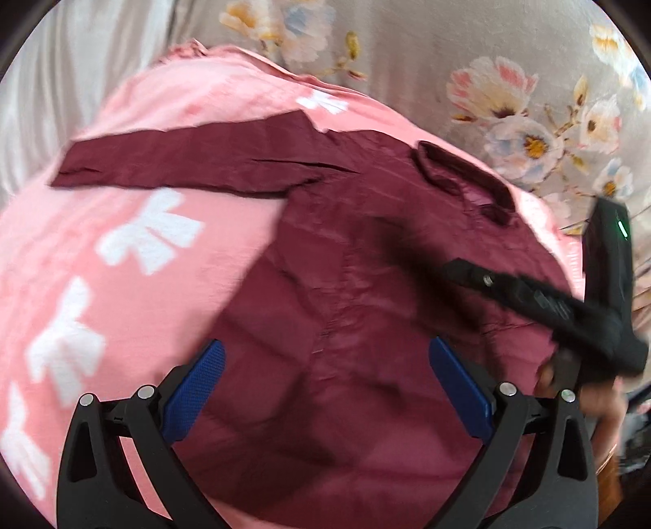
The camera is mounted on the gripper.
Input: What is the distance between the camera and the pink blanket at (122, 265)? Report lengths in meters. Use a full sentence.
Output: The camera is separated from the pink blanket at (122, 265) by 0.176 m.
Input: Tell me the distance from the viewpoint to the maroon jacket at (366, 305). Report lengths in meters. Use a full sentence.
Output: In camera coordinates, the maroon jacket at (366, 305) has a depth of 0.202 m.
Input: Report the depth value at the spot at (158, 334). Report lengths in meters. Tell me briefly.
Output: The depth at the spot at (158, 334) is 0.156 m.
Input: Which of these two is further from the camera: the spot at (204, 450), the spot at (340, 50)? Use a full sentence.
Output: Seen from the camera, of the spot at (204, 450) and the spot at (340, 50) the further one is the spot at (340, 50).
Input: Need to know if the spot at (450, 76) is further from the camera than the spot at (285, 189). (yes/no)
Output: yes
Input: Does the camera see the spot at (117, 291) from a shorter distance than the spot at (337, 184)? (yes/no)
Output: yes
